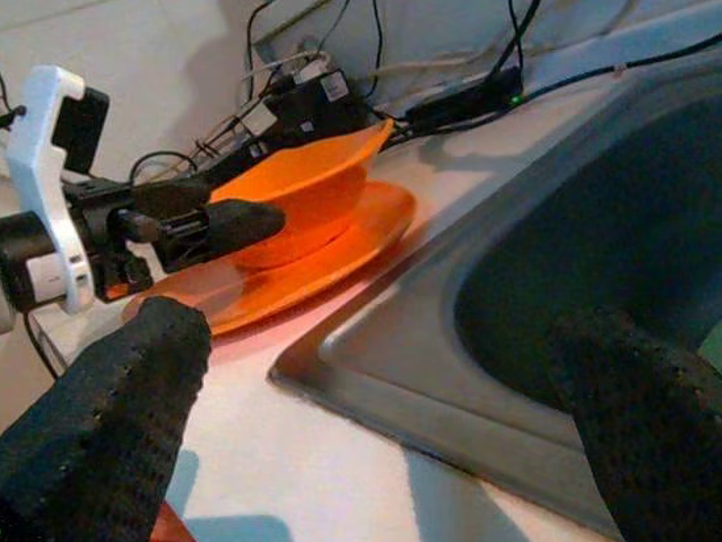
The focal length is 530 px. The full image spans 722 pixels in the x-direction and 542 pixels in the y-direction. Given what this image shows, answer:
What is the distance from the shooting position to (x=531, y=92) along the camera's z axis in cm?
57.0

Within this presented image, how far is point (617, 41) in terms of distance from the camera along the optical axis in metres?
0.508

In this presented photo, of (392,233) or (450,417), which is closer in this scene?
(450,417)

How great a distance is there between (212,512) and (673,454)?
0.553ft

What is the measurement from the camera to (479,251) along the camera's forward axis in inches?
11.86

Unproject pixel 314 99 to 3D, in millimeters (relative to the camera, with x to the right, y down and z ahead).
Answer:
(-66, -246, 751)

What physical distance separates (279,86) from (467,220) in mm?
554

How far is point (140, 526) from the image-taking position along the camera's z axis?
7.0 centimetres

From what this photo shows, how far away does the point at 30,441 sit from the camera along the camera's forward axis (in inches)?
2.32

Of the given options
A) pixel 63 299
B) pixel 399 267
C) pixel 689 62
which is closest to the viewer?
pixel 63 299

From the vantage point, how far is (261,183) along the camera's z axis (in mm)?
469

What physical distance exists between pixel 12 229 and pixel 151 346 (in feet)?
0.702

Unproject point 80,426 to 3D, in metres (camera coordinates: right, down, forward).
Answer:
(-0.033, 0.018, 0.060)

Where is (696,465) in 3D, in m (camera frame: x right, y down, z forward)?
(0.042, 0.024, 0.066)

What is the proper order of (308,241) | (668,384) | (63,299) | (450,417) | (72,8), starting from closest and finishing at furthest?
(668,384), (450,417), (63,299), (308,241), (72,8)

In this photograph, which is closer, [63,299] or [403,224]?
[63,299]

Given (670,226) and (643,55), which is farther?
(643,55)

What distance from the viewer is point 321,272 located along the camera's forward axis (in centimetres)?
32.2

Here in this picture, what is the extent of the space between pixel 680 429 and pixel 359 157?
29.8cm

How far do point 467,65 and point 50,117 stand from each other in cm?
51.5

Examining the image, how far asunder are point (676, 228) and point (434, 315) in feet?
0.827

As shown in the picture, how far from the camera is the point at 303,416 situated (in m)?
0.220

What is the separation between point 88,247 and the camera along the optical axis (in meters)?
0.260
